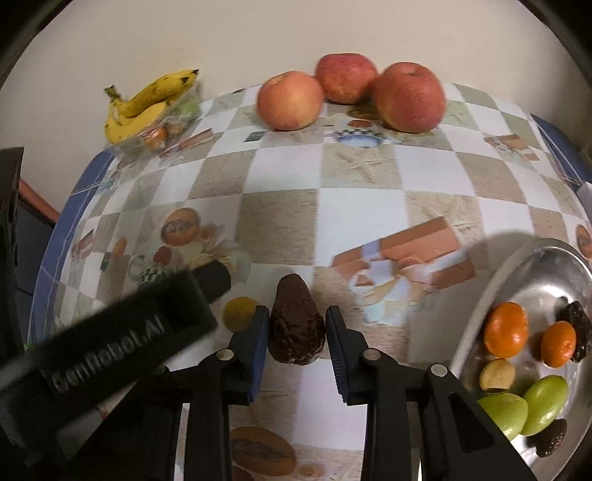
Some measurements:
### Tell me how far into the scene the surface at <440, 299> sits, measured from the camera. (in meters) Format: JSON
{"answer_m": 0.123}

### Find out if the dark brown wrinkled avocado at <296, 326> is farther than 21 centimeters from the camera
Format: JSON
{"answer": false}

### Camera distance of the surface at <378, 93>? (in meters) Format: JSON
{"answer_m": 0.171}

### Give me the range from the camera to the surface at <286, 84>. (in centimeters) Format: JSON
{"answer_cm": 17.4}

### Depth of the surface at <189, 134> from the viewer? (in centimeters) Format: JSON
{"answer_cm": 28.0}

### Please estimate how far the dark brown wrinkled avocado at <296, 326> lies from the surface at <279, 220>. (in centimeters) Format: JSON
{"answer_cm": 8.6}

